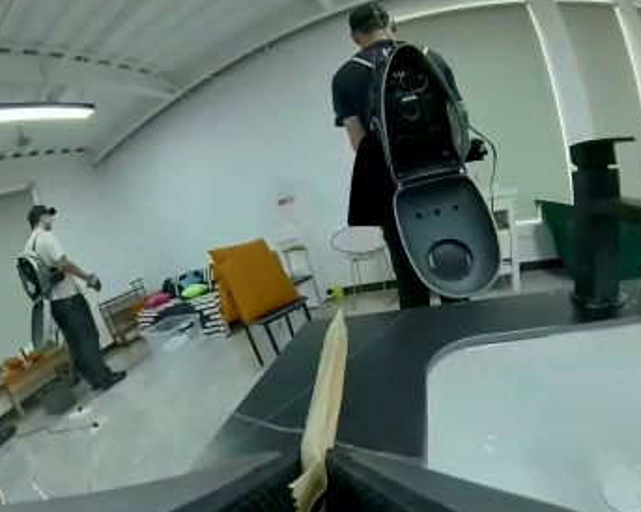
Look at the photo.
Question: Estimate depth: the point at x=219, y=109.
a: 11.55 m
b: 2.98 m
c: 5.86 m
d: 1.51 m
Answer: b

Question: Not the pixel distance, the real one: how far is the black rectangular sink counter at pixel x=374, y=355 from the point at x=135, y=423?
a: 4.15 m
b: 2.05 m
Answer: b

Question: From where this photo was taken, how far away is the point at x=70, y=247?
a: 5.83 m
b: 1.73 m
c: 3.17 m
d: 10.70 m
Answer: c

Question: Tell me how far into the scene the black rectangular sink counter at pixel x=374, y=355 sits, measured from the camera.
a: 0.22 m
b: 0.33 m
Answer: b

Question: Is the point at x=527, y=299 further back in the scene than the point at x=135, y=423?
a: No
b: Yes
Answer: a

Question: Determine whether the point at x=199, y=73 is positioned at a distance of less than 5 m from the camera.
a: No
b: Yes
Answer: b

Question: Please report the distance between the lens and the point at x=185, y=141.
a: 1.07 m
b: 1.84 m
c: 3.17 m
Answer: c

